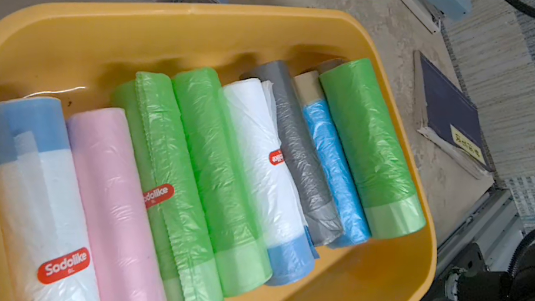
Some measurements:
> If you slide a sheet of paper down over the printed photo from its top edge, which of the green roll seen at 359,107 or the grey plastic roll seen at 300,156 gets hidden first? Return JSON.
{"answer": "the green roll"}
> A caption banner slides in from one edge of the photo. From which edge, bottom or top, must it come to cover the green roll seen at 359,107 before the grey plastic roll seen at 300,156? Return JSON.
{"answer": "top"}
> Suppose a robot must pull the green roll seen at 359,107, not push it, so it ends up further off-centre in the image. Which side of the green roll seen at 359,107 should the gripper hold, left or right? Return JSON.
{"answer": "right"}
